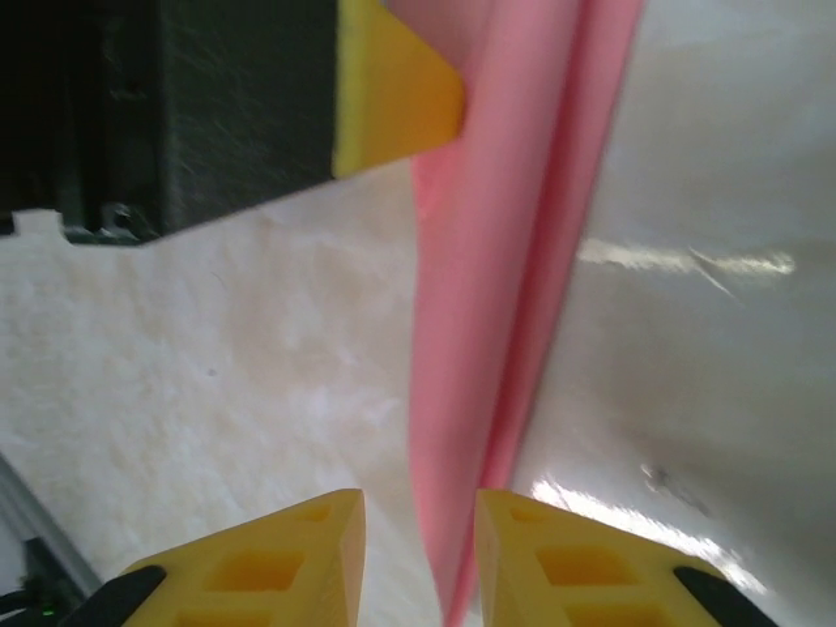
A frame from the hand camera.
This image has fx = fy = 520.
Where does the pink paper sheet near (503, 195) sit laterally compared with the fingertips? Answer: Right 1.8cm
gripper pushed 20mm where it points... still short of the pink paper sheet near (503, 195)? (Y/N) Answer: Y
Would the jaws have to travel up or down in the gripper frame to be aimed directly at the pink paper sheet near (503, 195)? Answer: Up
